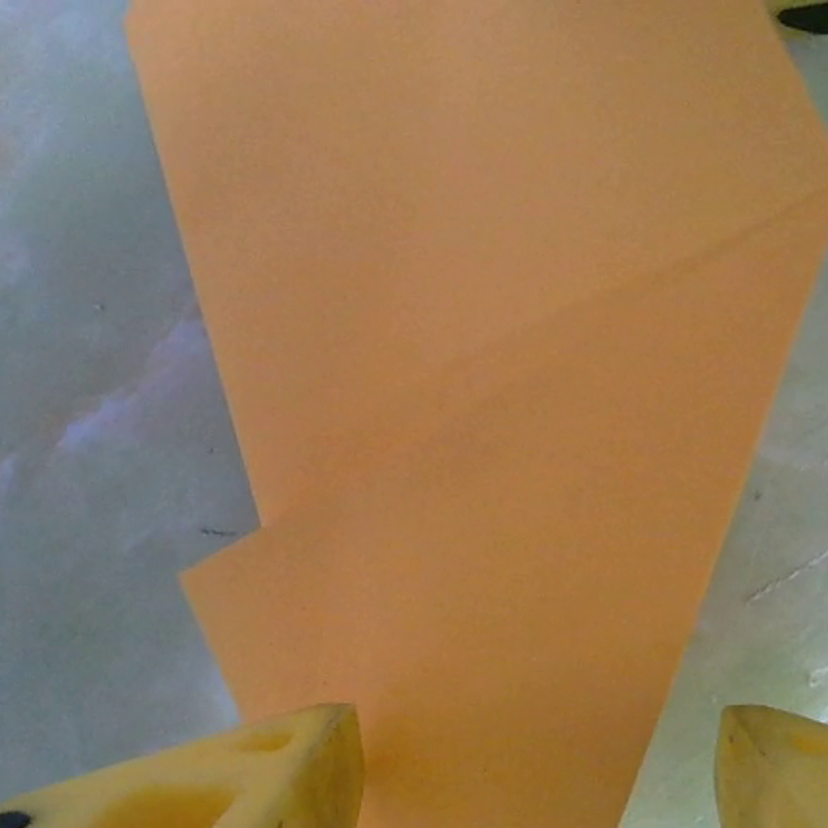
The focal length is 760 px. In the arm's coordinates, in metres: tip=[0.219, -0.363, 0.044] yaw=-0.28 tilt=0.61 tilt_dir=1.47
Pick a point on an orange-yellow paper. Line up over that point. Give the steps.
Orange-yellow paper: pixel (504, 241)
Where the gripper would land: (559, 658)
Error right in the image ≈ -0.010 m
Error up in the image ≈ 0.070 m
Image right, in the arm's axes = (cos(yaw), sin(yaw)) = (cos(-0.28), sin(-0.28)) = (0.961, -0.276)
Image up, in the arm's axes = (-sin(yaw), cos(yaw)) = (0.276, 0.961)
Move = error right * image right + error up * image up = -0.010 * (0.961, -0.276) + 0.070 * (0.276, 0.961) = (0.010, 0.070) m
Target = tip + move = (0.219, -0.363) + (0.010, 0.070) = (0.229, -0.293) m
Length of the move = sqrt(0.010^2 + 0.070^2) = 0.071 m
Already lined up (within 0.02 m)? 0.071 >= 0.02, so no
